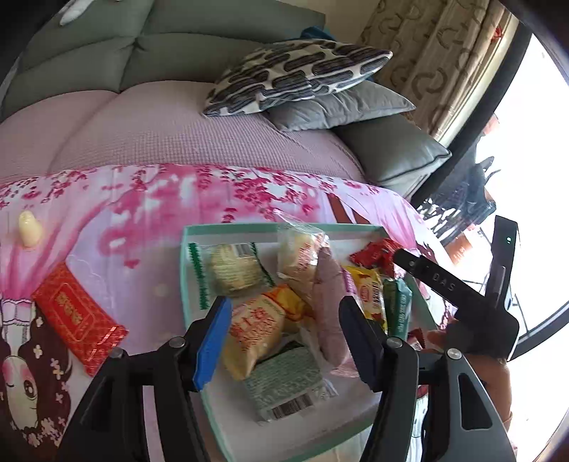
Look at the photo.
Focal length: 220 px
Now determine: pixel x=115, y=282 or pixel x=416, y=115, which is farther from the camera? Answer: pixel x=416, y=115
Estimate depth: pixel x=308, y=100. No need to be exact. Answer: about 0.42 m
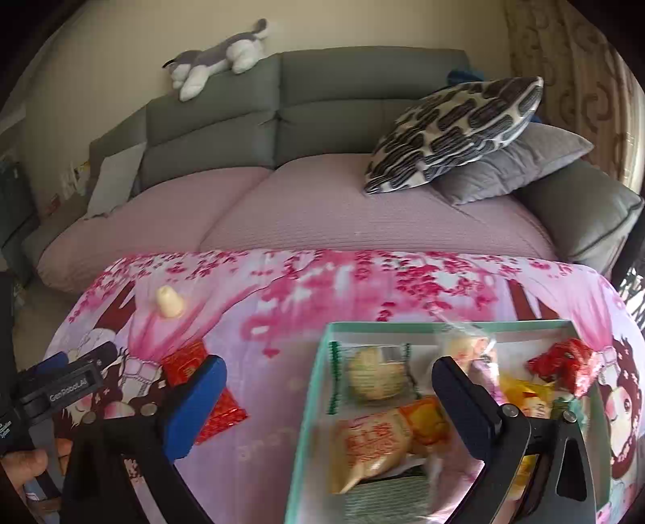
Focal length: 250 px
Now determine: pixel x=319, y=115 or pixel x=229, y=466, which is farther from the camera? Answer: pixel x=319, y=115
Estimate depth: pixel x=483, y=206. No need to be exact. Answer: about 0.39 m
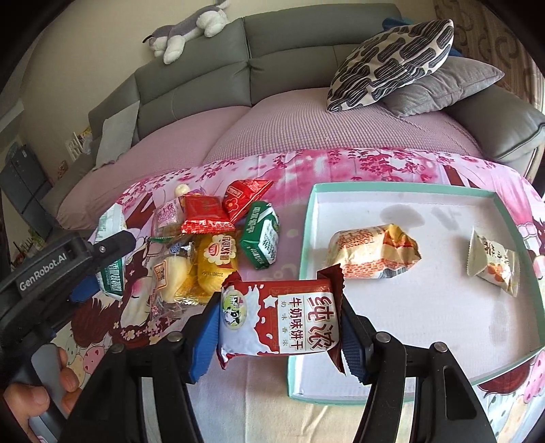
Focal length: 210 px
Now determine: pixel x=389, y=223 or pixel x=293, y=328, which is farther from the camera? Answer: pixel x=389, y=223
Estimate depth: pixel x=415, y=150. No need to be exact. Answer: about 0.30 m
